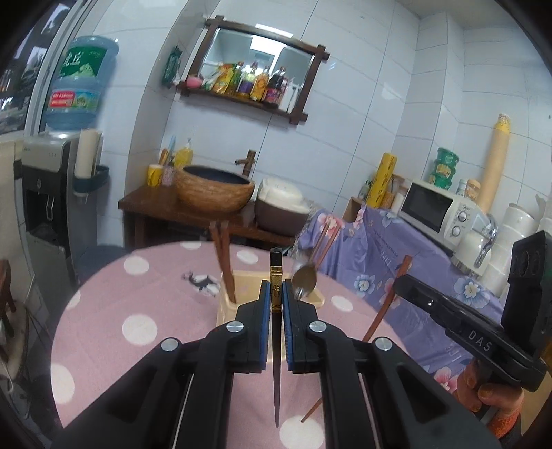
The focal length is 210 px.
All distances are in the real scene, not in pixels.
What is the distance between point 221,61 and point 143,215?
3.158 ft

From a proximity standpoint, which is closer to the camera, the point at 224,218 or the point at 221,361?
the point at 221,361

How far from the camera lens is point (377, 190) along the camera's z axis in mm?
1185

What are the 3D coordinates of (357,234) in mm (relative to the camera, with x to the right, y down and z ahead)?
(414, 12, 1023)

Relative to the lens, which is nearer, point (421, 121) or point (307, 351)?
point (307, 351)

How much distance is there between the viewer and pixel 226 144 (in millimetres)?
1127

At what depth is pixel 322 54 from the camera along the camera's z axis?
0.927m

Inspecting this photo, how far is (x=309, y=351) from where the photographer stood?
0.070m

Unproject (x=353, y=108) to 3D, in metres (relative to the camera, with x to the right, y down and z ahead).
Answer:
(0.505, -0.807, 1.147)

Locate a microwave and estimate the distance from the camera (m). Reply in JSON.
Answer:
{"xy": [438, 207], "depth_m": 0.812}

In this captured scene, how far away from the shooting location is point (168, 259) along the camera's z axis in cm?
50.7

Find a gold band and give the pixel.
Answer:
[275,276]

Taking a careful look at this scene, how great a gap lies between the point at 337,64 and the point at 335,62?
0.019 meters

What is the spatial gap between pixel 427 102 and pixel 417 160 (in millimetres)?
458

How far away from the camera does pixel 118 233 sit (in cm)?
81.2

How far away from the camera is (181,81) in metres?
0.862

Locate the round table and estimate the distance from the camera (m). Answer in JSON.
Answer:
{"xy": [138, 311], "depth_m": 0.324}

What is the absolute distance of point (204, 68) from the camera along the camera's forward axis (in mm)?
906

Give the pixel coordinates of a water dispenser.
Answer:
[52, 193]

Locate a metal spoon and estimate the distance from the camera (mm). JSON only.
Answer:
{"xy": [305, 278], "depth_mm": 310}

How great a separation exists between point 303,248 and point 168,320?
676 millimetres

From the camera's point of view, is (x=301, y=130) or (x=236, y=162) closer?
(x=236, y=162)

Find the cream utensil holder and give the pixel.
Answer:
(238, 304)
